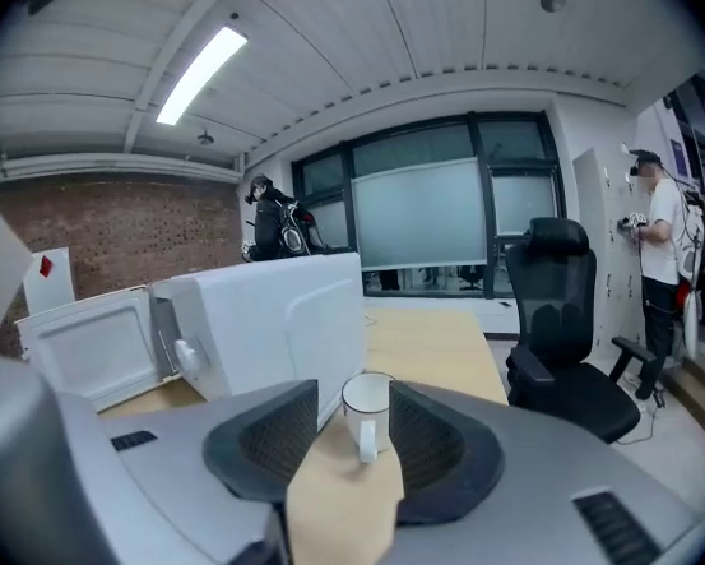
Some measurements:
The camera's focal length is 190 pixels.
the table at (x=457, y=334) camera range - 0.54 metres.
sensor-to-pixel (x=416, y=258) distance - 2.43 metres.
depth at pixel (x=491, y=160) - 1.78 metres.
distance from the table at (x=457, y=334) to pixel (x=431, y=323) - 0.11 metres.
